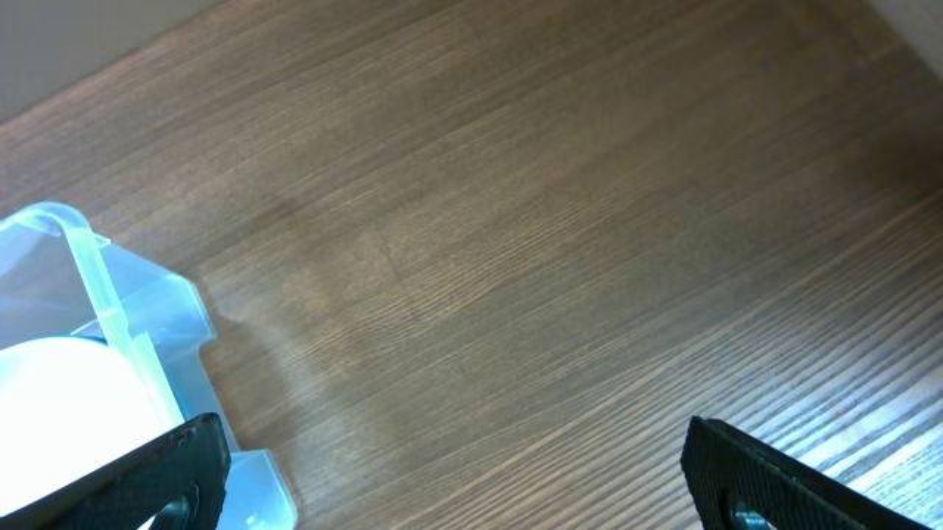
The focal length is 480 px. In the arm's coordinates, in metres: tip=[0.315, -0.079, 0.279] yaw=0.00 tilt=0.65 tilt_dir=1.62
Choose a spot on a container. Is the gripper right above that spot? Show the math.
Container: pixel (96, 304)
Spot straight below the gripper: (481, 388)
Gap right in the image ≈ -0.221 m
Gap up in the image ≈ 0.048 m
Image right, in the arm's axes = (cos(yaw), sin(yaw)) = (cos(0.00), sin(0.00)) = (1.000, 0.000)
Image up, in the arm's axes = (-sin(yaw), cos(yaw)) = (0.000, 1.000)
Move = gap right · image right + gap up · image up = -0.221 · (1.000, 0.000) + 0.048 · (0.000, 1.000) = (-0.221, 0.048) m
Target = tip + move = (0.315, -0.079) + (-0.221, 0.048) = (0.094, -0.031) m
Distance to move = √((-0.221)² + 0.048²) = 0.226 m
Lined up (within 0.02 m)? 0.226 ≥ 0.02, so no
